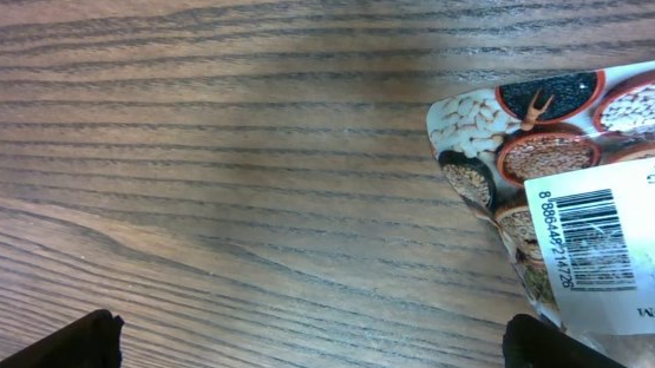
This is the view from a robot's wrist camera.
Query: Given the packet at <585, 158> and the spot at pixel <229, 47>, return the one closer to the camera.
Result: The packet at <585, 158>
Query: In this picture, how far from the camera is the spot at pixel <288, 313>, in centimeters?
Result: 14.6 cm
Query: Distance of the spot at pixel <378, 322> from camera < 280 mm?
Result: Yes
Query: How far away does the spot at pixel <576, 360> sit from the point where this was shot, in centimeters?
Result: 7.0 cm
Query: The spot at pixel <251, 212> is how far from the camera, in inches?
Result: 5.4 in
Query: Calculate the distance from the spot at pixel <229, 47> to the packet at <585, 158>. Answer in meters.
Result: 0.106 m
